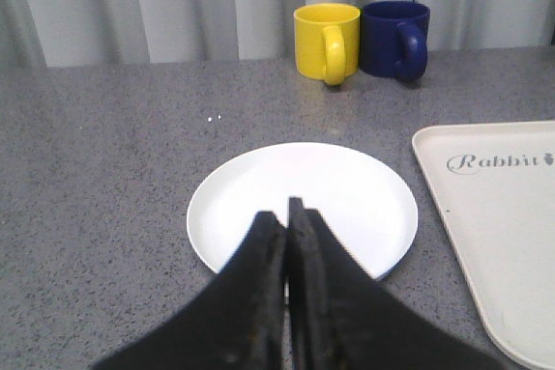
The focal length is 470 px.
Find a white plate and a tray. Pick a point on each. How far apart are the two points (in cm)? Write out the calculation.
White plate: at (365, 202), depth ~ 41.5 cm
Tray: at (511, 184), depth ~ 42.2 cm
Offset across the image ~ 13.0 cm
Depth offset = 42.2 - 41.5 = 0.7 cm
Total distance = sqrt(offset across the image**2 + depth offset**2) = sqrt(13.0**2 + 0.7**2) = 13.0 cm
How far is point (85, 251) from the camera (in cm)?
38.7
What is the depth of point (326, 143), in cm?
50.6
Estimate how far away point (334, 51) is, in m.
0.57
